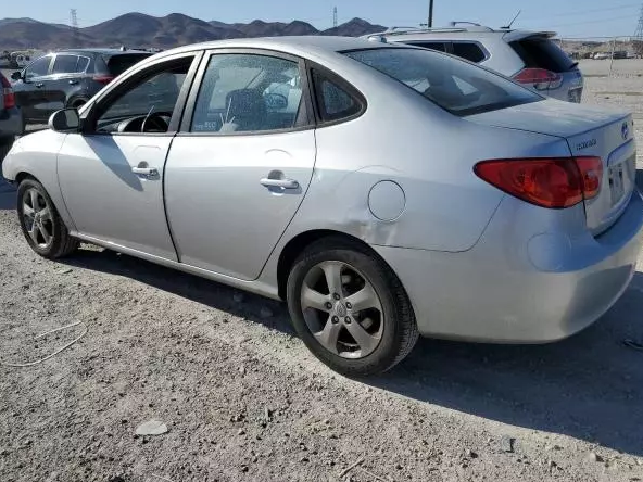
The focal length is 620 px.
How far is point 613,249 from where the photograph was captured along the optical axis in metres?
2.74

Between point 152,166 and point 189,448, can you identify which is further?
point 152,166

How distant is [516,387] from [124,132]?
284cm

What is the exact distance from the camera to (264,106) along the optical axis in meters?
3.37

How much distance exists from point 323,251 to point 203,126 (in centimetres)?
116

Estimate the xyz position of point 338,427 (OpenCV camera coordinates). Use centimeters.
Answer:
(7, 83, 276)

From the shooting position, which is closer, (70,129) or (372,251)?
(372,251)

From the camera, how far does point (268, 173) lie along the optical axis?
3.13m

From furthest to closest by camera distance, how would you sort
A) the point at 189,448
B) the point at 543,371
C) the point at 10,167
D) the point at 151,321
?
1. the point at 10,167
2. the point at 151,321
3. the point at 543,371
4. the point at 189,448

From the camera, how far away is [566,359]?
10.7 feet

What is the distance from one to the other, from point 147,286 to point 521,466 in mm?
2905

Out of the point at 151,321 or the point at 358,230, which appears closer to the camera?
the point at 358,230

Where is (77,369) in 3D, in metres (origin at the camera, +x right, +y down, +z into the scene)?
(-1.29, 0.68, 3.30)

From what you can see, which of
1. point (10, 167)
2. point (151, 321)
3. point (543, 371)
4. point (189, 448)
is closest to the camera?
point (189, 448)

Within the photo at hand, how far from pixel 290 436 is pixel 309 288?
0.77 metres

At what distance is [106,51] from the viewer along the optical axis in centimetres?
1185

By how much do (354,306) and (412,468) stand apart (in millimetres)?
807

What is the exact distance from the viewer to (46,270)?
15.7 ft

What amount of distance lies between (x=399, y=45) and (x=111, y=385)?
2549 millimetres

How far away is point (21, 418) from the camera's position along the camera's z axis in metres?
2.88

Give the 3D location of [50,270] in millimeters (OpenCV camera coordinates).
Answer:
(-2093, 231, 4796)

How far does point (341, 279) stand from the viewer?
3.03 metres

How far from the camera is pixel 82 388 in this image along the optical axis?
10.2 feet
